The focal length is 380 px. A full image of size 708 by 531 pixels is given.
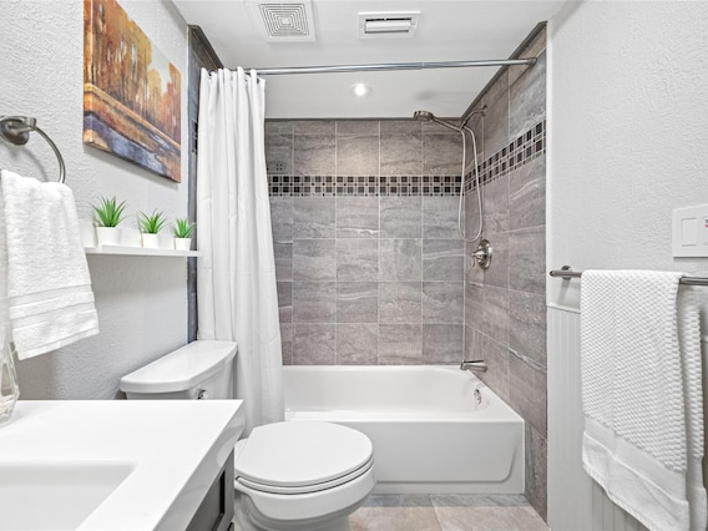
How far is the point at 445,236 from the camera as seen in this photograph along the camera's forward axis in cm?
278

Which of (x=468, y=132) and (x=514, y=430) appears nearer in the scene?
(x=514, y=430)

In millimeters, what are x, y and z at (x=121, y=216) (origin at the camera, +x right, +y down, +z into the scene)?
(-728, -154, 1175)

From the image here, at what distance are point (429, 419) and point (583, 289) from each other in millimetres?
1001

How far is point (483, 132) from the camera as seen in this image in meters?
2.51

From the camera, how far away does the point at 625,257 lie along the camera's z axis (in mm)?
1222

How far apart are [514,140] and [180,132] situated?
1626mm

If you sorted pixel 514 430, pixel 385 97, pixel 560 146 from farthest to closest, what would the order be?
pixel 385 97, pixel 514 430, pixel 560 146

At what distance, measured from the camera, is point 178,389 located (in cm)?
112

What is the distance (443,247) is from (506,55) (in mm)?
1238

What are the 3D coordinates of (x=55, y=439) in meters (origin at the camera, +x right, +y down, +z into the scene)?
(-0.46, 0.27, 0.58)

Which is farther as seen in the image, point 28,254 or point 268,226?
point 268,226

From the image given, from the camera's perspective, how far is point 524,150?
6.26 ft

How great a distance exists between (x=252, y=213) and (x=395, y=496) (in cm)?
155

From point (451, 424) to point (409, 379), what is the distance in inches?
31.3

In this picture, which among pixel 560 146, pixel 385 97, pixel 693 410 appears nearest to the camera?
pixel 693 410

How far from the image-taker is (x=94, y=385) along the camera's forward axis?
105cm

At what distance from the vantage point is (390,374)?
2659mm

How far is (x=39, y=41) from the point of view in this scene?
0.87 meters

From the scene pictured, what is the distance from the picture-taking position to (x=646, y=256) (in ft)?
3.72

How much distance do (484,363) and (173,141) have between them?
2068 millimetres

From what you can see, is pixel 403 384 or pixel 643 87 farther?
pixel 403 384

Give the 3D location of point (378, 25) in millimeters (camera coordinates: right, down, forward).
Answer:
(105, -1050, 1678)
